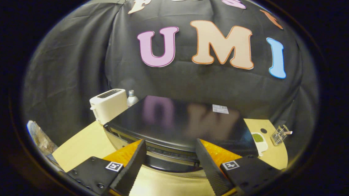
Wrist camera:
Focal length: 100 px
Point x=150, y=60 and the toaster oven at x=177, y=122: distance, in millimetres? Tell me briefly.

Looks like 552 millimeters.

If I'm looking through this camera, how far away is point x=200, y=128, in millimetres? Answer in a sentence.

It's about 192 millimeters away.

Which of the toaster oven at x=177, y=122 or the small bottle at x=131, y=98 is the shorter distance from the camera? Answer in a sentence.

The toaster oven is closest.

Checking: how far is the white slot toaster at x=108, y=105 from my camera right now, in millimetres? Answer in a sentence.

It's 433 millimeters away.

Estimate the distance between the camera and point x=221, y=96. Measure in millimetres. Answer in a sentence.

The camera is 556 millimeters from point x=221, y=96.

